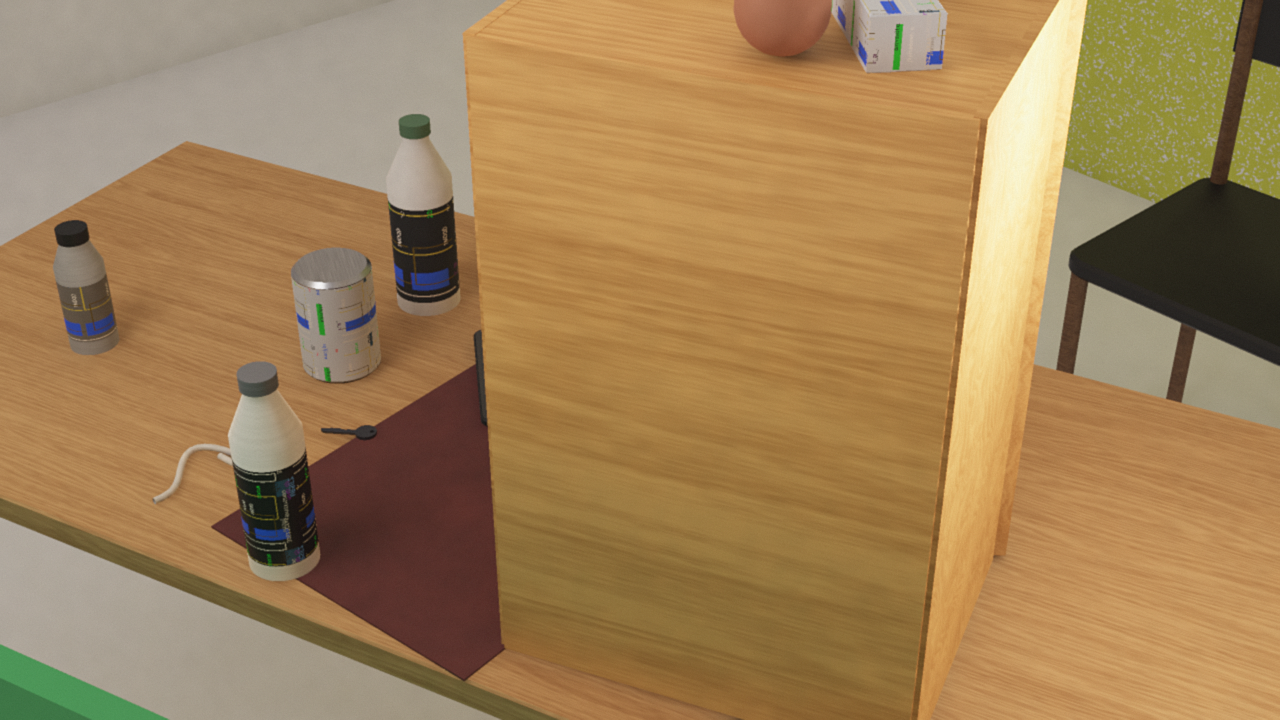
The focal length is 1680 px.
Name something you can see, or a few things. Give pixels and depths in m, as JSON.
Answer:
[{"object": "key", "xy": [358, 432], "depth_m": 1.512}, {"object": "can", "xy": [336, 315], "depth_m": 1.544}]

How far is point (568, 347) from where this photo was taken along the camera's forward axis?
110.4 cm

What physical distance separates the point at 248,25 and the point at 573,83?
12.163 feet

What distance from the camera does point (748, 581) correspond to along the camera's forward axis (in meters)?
1.145

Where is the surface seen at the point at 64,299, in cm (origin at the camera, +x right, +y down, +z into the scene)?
(-54.8, -5.8, 160.3)

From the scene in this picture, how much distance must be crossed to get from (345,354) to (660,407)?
552 millimetres

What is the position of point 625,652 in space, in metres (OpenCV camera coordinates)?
(-0.011, 0.213, 1.228)

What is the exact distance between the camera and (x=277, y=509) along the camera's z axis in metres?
1.307

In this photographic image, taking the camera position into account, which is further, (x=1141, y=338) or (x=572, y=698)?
(x=1141, y=338)

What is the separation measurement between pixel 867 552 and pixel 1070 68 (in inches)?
13.96

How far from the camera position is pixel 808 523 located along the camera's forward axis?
1098 millimetres

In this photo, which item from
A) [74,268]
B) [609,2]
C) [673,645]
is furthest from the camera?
[74,268]

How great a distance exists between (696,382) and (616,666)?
27.2 centimetres

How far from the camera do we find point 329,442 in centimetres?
150.9

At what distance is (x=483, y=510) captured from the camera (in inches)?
55.95

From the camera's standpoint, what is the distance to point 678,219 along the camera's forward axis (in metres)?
1.018

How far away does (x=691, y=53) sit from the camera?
3.247 ft

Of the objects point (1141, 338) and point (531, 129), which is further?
point (1141, 338)
